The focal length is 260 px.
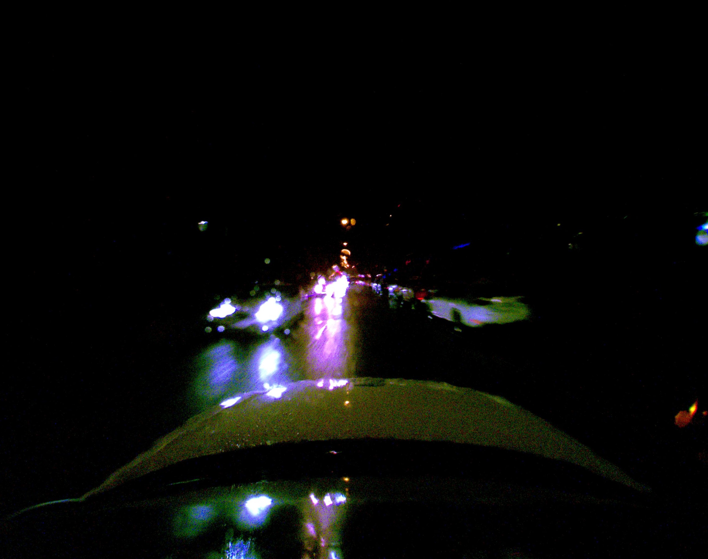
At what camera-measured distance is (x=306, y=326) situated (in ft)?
28.2

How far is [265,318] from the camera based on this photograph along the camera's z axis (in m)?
7.67

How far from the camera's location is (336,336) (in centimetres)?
707

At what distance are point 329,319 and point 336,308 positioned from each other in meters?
3.89

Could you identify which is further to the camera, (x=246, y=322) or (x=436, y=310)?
(x=436, y=310)

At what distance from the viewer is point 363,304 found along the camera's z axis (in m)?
15.7

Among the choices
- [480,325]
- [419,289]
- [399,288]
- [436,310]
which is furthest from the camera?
[399,288]

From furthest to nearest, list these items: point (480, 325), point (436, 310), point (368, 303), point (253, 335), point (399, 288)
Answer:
point (399, 288)
point (368, 303)
point (436, 310)
point (253, 335)
point (480, 325)

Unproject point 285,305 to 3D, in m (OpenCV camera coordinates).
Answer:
(-2.28, 0.83, 8.22)

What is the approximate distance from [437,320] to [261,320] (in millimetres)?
5860

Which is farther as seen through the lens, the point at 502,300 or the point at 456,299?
the point at 456,299

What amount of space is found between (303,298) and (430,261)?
34.3 m

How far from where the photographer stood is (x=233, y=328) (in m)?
7.44

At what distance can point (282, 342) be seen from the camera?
21.2 feet

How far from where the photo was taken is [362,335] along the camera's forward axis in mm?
7202

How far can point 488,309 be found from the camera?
19.6 ft

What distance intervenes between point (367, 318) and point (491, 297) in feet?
15.8

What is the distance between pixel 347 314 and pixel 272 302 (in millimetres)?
4257

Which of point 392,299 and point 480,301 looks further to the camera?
point 392,299

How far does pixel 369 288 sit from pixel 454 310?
32.0m

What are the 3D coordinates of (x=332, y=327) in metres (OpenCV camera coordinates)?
(-0.82, 1.53, 8.26)

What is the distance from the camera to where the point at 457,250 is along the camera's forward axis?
41950 millimetres

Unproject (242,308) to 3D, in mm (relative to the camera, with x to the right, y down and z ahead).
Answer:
(-3345, 862, 7638)
